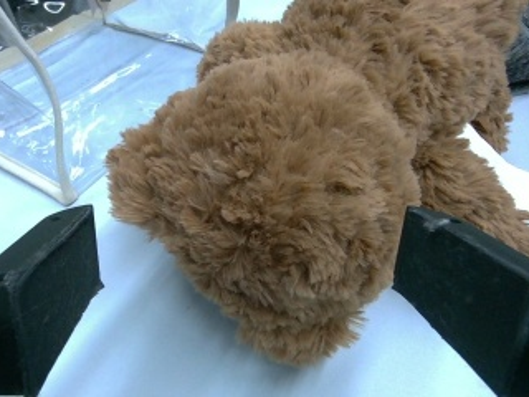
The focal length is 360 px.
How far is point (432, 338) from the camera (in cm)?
19.5
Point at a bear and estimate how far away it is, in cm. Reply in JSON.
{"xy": [295, 164], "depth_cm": 13.2}
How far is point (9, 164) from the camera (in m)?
0.286
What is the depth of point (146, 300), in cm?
21.4
